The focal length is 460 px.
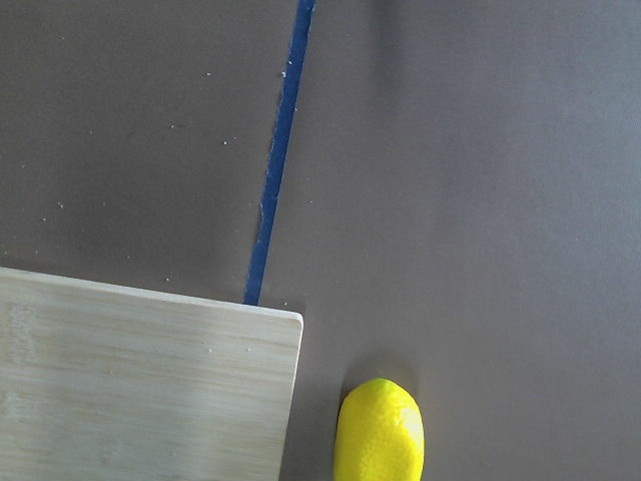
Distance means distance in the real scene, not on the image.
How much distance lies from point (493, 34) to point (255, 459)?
12.32 inches

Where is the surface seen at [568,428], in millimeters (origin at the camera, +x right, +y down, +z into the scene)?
(172, 132, 321)

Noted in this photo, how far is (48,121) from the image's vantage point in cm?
28.9

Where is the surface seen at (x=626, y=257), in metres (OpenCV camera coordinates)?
(0.205, 0.012, 0.311)

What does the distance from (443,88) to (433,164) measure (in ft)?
0.16

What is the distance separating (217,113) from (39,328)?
174 mm

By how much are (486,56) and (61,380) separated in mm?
338

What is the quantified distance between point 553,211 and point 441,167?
81 millimetres

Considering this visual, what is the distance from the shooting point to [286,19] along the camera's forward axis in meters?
0.29

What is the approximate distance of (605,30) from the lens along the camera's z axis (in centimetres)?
29.4

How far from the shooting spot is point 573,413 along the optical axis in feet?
1.05

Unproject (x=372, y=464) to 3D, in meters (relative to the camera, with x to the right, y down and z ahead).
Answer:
(0.029, 0.132, 0.271)

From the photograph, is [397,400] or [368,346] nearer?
[397,400]

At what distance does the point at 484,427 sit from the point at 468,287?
0.326ft

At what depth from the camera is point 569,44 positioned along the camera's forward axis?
0.29 meters

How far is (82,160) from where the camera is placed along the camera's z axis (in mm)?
293

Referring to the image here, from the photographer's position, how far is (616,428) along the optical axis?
0.32 metres

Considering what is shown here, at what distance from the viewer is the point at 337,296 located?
0.31 metres

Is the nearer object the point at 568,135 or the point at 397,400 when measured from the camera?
the point at 397,400

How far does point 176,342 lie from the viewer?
293 millimetres
